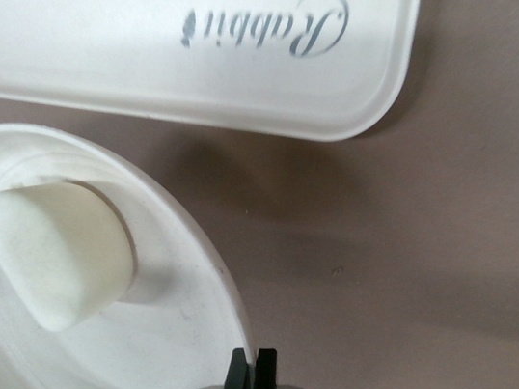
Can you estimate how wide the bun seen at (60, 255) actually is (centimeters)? 5.8 cm
